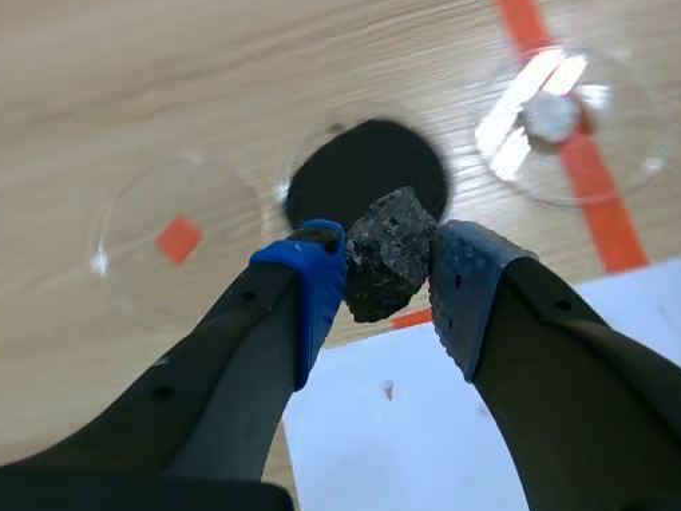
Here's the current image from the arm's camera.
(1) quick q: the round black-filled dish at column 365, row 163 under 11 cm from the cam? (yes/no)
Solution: no
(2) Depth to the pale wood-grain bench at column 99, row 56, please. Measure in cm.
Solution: 29.9 cm
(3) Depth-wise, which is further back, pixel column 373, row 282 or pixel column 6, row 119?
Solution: pixel column 6, row 119
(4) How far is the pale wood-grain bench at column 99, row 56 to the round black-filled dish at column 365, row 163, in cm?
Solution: 17.2 cm
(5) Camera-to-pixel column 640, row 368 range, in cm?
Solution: 8.0 cm
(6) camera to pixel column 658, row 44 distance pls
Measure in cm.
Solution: 26.9 cm
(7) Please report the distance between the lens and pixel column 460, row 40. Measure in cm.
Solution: 28.0 cm
